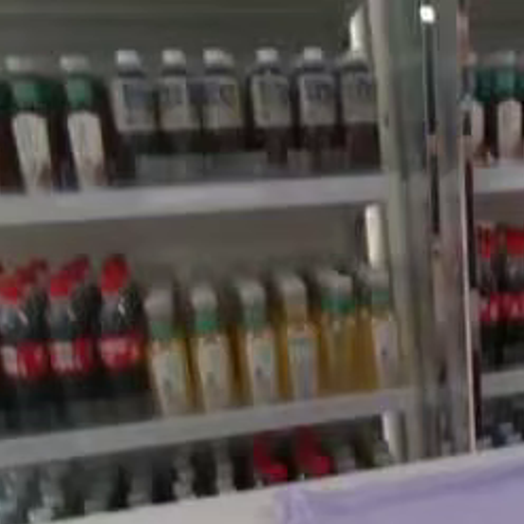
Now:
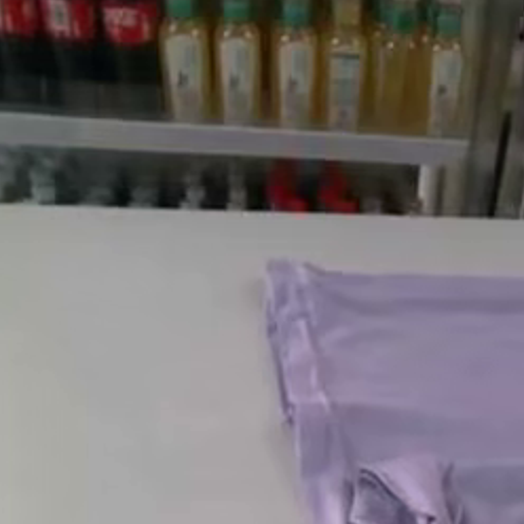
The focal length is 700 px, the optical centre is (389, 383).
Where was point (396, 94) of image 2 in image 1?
[347, 362]
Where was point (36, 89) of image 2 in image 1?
[47, 416]
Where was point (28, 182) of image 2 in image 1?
[39, 493]
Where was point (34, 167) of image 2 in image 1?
[43, 479]
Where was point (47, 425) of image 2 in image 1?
out of view
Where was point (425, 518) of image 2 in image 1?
out of view
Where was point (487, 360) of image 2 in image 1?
out of view
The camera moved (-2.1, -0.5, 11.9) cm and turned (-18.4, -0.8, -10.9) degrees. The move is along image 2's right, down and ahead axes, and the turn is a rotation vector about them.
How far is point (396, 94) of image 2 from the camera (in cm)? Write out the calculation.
In image 1: (347, 362)
Lens distortion: small
Corrected for the turn = (347, 362) rotated by (18.4, 0.8, 10.9) degrees = (382, 121)
Parallax in y = 121 - 94 = 27 px
Pixels from centre = 121 - 383 = -262 px
Depth = (focal length * move down - pixels from centre * move ahead) / parallax = (700 * (-0.5) - (-262) * 11.9) / 27 = (-350 - (-3117.8)) / 27 = 2767.8 / 27 = 102.5 cm
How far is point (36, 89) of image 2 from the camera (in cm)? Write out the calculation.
In image 1: (47, 416)
Lens distortion: small
Corrected for the turn = (47, 416) rotated by (18.4, 0.8, 10.9) degrees = (63, 119)
Parallax in y = 119 - 89 = 30 px
Pixels from centre = 119 - 383 = -264 px
Depth = (focal length * move down - pixels from centre * move ahead) / parallax = (700 * (-0.5) - (-264) * 11.9) / 30 = (-350 - (-3141.6)) / 30 = 2791.6 / 30 = 93.1 cm
